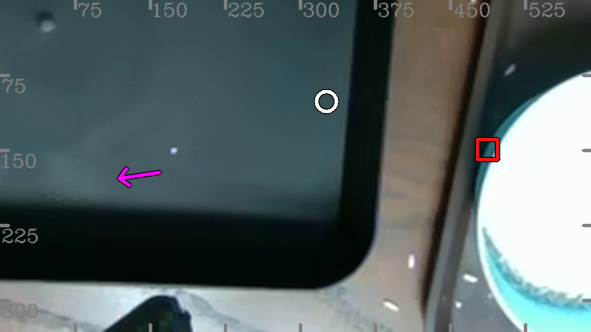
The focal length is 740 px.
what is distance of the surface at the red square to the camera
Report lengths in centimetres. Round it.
30

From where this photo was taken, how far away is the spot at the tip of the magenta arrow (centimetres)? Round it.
32

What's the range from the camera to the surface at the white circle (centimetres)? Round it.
32

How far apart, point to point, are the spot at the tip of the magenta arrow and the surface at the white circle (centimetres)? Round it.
9

